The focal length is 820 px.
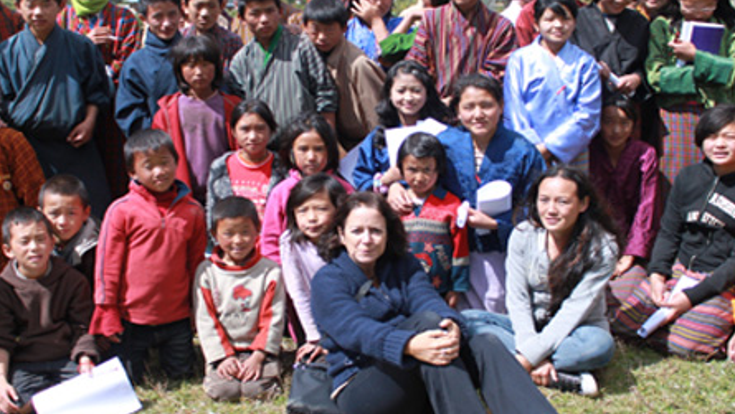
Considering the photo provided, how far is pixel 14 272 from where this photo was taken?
3941 millimetres

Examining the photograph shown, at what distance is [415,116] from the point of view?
4727 mm

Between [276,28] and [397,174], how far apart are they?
1.31m

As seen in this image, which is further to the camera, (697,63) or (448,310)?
(697,63)

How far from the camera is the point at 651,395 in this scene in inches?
156

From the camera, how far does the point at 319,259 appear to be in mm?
4193

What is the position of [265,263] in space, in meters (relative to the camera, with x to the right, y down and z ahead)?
(-0.52, 0.29, 4.19)

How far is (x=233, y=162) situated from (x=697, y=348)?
2.72 metres

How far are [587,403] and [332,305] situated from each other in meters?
1.31

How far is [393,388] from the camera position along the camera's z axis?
3493 mm

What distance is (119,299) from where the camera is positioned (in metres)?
4.12

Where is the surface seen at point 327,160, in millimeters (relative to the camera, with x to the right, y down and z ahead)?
(-218, -255, 4531)

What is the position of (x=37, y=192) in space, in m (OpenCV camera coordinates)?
(-1.83, -0.08, 4.57)

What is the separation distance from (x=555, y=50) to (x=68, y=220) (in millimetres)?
2872

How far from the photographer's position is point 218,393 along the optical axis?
3948 mm

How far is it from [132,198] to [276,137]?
0.85 meters

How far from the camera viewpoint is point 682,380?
4.09 meters

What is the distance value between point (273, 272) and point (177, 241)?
0.51 meters

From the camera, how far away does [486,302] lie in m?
4.52

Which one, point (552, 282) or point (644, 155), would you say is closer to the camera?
point (552, 282)

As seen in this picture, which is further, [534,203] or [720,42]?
[720,42]
